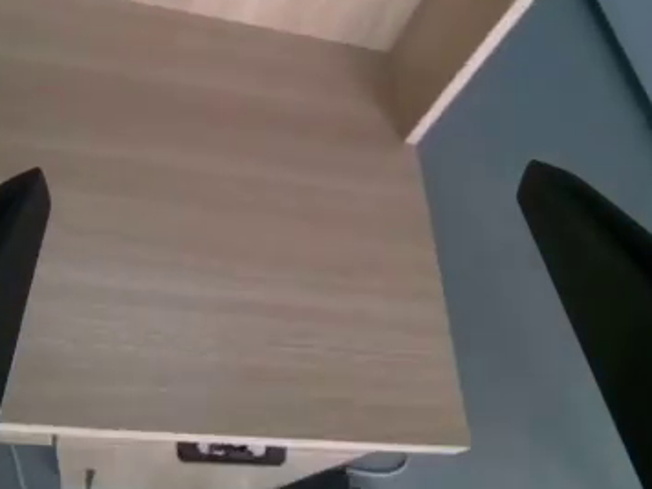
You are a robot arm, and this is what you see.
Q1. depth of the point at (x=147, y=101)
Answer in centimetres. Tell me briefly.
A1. Maybe 59.0 cm.

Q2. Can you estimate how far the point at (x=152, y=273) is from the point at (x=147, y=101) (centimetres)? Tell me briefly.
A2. approx 19.0 cm

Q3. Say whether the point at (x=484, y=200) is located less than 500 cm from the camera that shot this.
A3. yes

